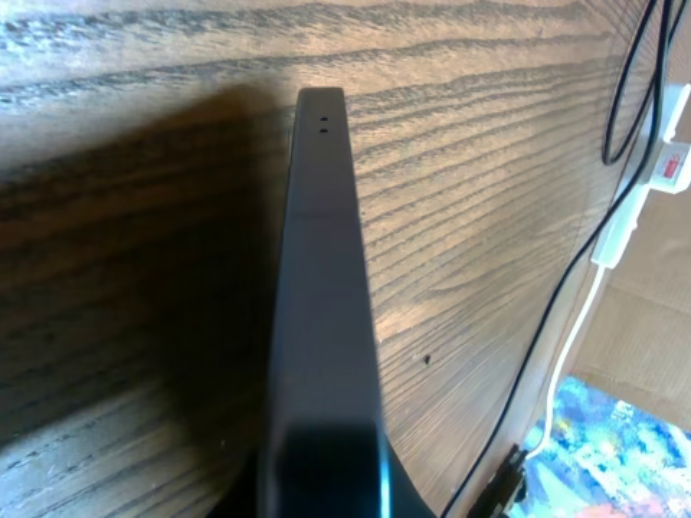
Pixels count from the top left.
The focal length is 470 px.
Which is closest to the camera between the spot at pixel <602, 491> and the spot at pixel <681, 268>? The spot at pixel <681, 268>.
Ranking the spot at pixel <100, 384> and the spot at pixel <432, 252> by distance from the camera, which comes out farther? The spot at pixel <432, 252>.
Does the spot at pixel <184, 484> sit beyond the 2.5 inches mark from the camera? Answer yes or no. Yes.
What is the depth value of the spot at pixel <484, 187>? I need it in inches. About 7.7 inches.
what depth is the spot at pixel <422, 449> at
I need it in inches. About 10.6 inches.
